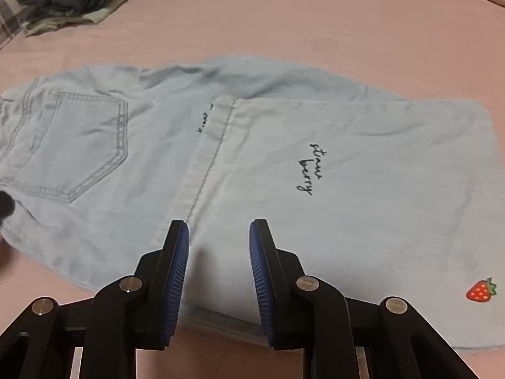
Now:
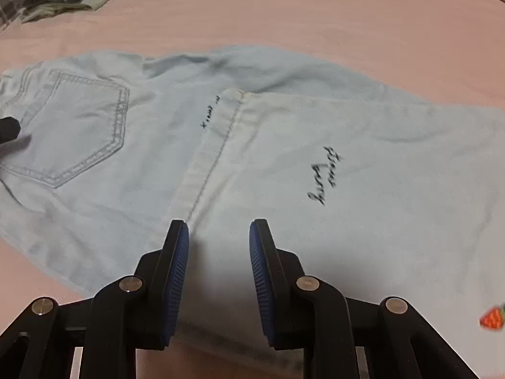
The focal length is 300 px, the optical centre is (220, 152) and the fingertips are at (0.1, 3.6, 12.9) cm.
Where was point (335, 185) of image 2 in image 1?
[321, 177]
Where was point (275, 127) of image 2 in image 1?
[264, 128]
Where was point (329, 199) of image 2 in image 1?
[316, 189]
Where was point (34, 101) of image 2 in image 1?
[40, 123]
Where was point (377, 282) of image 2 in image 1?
[363, 262]
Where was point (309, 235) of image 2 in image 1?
[299, 222]
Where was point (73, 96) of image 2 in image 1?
[76, 114]
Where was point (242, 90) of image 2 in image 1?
[233, 97]
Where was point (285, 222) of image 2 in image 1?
[276, 212]
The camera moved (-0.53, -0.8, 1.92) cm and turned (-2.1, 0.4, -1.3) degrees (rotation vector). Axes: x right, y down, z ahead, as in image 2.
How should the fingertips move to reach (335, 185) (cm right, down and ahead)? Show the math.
In image 1: (321, 177)
Lens distortion: too large to triangulate
Depth by eye ≈ 15.4 cm
Right of the camera ≈ 6.2 cm
Down from the camera ≈ 1.8 cm
Offset = (right, down, depth) - fingertips = (6.2, 1.8, 15.4) - (0.1, 3.6, 12.9) = (6.1, -1.8, 2.5) cm
Is that point where the fingertips would close? no
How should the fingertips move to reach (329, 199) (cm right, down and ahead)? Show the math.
In image 1: (316, 189)
Lens distortion: too large to triangulate
Depth by eye ≈ 15.0 cm
Right of the camera ≈ 5.8 cm
Down from the camera ≈ 2.5 cm
Offset = (right, down, depth) - fingertips = (5.8, 2.5, 15.0) - (0.1, 3.6, 12.9) = (5.7, -1.1, 2.1) cm
Is that point where the fingertips would close? no
